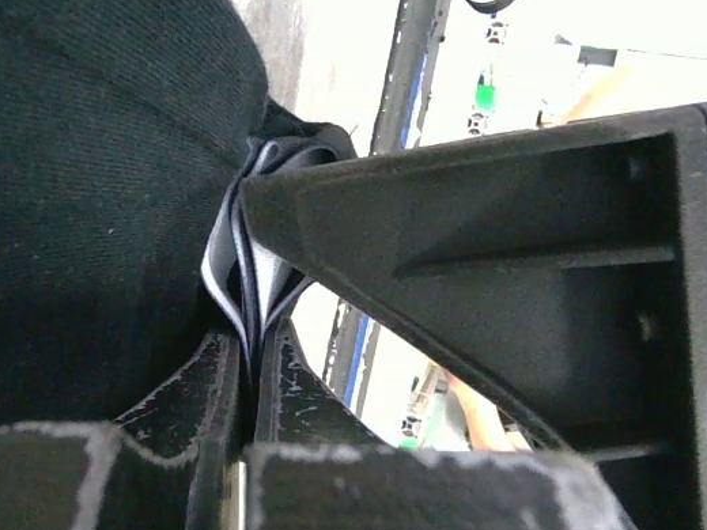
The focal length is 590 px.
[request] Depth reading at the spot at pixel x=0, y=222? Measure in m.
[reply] 0.068 m
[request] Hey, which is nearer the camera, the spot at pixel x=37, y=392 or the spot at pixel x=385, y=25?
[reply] the spot at pixel x=37, y=392
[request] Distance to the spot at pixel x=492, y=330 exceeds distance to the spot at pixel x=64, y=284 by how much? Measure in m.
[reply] 0.040 m
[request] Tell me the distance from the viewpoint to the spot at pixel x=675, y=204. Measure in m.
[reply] 0.103 m
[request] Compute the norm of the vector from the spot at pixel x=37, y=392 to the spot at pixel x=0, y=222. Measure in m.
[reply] 0.028 m
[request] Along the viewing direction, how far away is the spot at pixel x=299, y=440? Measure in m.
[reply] 0.074 m
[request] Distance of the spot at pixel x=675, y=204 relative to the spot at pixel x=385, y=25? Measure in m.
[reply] 0.201 m
